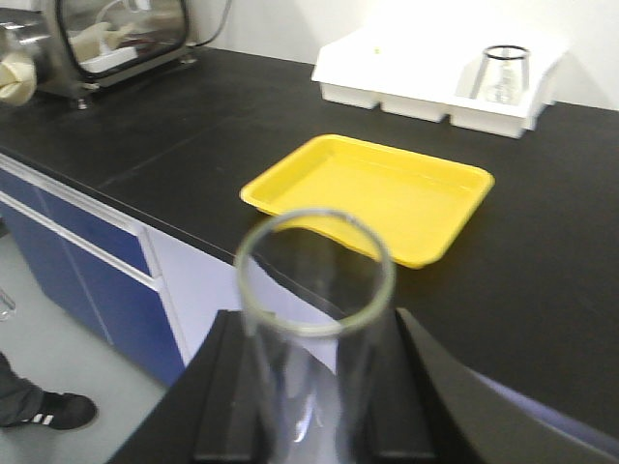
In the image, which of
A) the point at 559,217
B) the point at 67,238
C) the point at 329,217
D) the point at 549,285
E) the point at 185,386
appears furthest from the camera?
the point at 67,238

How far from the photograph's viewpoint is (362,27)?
1.23 meters

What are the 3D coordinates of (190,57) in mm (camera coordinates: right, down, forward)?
(-361, -482, 1463)

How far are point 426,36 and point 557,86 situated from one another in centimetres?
31.1

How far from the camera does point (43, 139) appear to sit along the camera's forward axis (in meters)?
1.08

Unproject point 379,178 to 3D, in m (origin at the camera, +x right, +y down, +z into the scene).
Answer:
(0.122, -0.068, 0.842)

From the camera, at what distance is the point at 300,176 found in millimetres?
855

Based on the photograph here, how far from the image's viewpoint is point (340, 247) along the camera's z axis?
0.11 meters

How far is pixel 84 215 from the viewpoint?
1.06 m

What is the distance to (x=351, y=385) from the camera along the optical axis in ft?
0.30

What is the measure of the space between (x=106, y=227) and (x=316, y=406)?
3.322 feet

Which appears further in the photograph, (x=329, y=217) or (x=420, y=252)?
(x=420, y=252)

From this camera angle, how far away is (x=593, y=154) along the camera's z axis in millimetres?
855

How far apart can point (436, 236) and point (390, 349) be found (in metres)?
0.61

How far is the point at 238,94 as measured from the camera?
122.6 centimetres

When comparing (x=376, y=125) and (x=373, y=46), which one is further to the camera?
(x=373, y=46)

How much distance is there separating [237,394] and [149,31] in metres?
1.46

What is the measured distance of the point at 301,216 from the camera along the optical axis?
0.369ft

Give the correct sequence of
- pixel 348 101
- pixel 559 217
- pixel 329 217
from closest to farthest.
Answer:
pixel 329 217
pixel 559 217
pixel 348 101

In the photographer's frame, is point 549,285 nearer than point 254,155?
Yes

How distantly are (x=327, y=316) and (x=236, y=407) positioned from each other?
0.139 ft

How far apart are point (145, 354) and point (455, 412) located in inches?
54.53

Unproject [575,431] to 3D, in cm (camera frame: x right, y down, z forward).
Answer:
(24.7, 20.0, 45.3)
